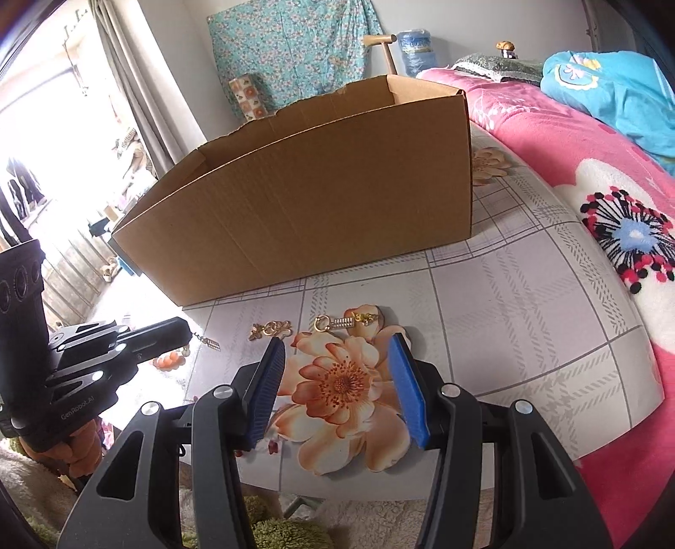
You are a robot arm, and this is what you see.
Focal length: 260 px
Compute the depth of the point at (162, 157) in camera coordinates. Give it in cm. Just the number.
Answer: 142.1
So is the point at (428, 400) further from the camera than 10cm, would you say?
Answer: no
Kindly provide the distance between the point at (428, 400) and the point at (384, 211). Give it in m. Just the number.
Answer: 0.125
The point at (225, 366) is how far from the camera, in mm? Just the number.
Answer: 183
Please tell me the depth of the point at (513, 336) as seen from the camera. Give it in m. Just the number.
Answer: 0.122
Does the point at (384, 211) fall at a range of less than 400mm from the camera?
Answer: yes
